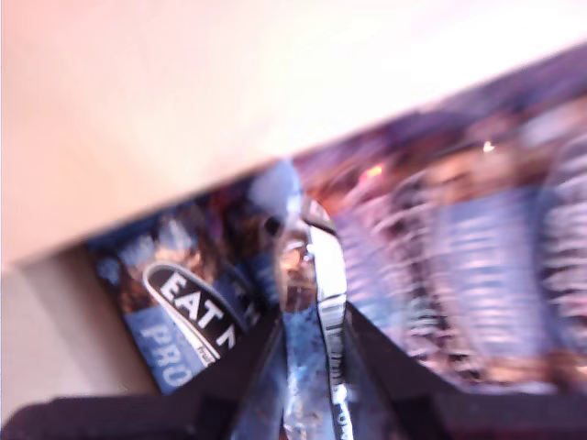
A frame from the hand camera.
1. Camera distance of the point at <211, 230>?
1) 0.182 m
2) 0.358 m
1
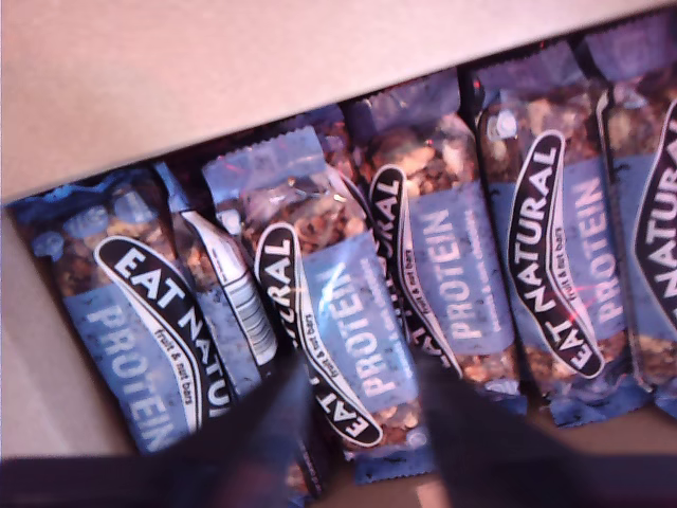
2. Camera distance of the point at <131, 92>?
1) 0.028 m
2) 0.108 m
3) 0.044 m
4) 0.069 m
2
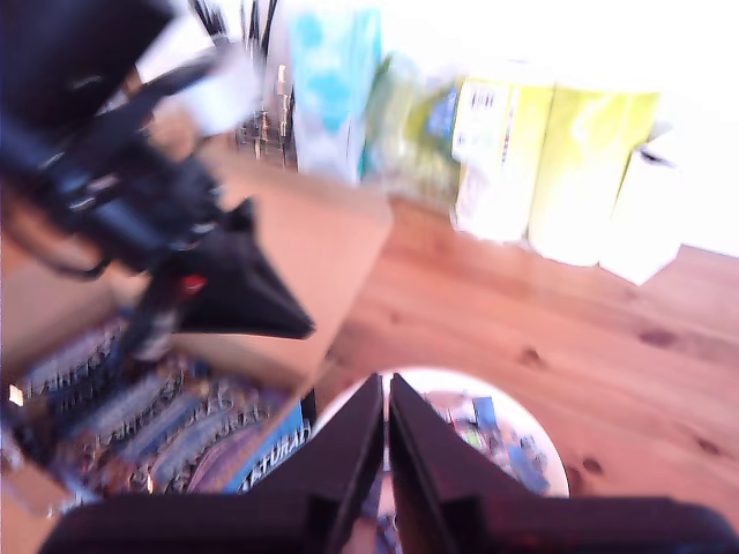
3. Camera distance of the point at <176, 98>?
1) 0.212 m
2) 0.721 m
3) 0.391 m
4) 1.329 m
1
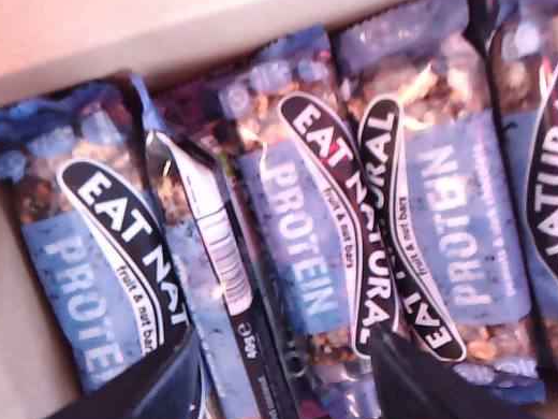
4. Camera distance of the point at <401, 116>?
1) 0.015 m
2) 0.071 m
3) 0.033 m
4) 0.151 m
4
